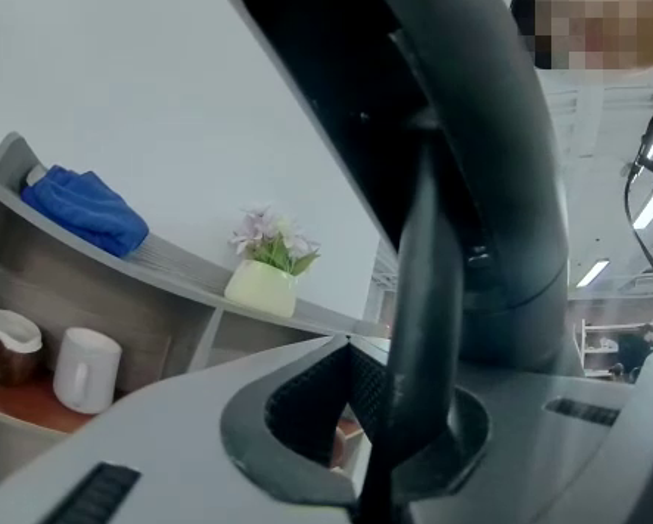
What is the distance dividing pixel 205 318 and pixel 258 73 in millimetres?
587

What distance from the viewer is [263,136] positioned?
1.578 ft

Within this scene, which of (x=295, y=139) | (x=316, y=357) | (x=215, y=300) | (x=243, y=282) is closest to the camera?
(x=316, y=357)

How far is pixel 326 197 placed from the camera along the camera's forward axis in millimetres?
667

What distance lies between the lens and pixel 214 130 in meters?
0.393

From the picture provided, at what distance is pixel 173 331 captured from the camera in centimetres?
35.3

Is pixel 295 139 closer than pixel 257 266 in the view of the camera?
No

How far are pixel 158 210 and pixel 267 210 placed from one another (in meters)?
0.193

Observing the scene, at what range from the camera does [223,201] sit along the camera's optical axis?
0.423 m

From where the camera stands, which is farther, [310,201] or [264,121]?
[310,201]

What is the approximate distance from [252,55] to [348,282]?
76.0cm

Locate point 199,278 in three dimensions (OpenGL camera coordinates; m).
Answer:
(-0.230, -0.034, -0.384)

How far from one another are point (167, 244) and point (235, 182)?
0.615 ft

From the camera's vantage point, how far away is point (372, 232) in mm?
918

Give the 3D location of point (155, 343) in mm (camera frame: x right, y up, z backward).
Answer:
(-292, -147, -334)

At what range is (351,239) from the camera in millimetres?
787

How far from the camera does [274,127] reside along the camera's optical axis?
1.647ft

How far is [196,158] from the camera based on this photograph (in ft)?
1.228

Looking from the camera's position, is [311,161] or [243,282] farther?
[311,161]

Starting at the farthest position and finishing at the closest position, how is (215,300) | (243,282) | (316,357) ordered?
(243,282) > (215,300) > (316,357)

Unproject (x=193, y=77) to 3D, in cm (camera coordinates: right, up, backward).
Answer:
(-30.1, 38.5, -34.7)

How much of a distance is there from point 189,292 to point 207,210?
0.655ft

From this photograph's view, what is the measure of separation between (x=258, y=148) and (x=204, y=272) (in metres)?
0.305
